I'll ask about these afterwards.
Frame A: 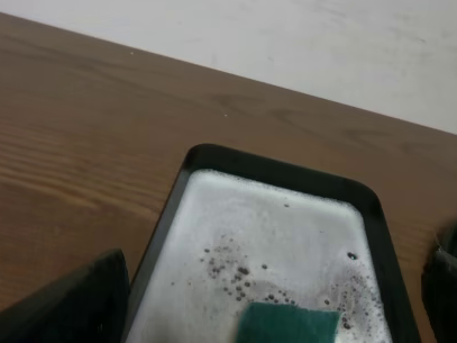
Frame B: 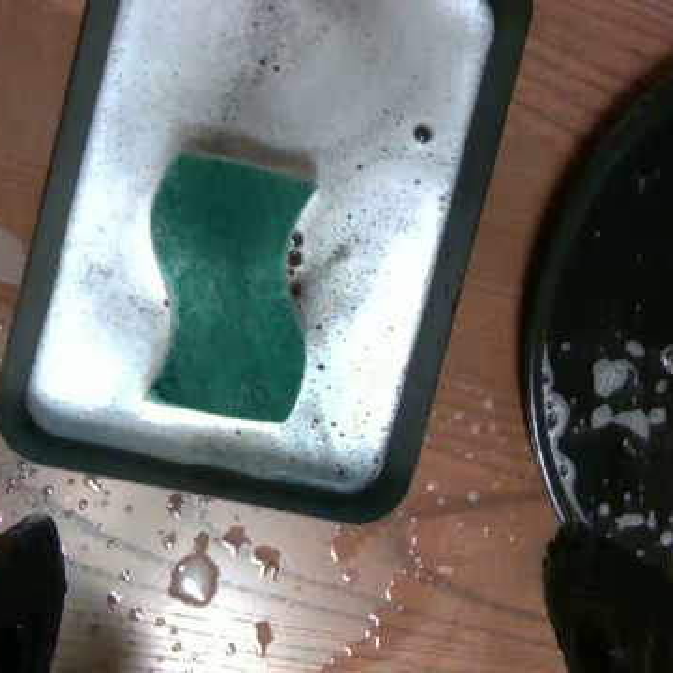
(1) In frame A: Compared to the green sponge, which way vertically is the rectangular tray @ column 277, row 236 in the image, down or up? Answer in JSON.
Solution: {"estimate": "up"}
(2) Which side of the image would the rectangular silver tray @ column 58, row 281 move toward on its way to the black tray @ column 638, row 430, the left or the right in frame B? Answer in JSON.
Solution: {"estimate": "right"}
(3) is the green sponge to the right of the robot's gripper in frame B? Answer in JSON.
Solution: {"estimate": false}
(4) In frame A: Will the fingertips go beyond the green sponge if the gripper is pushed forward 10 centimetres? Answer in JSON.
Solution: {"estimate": true}
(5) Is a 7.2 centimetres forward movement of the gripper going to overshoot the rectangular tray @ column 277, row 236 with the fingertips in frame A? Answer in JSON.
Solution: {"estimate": false}
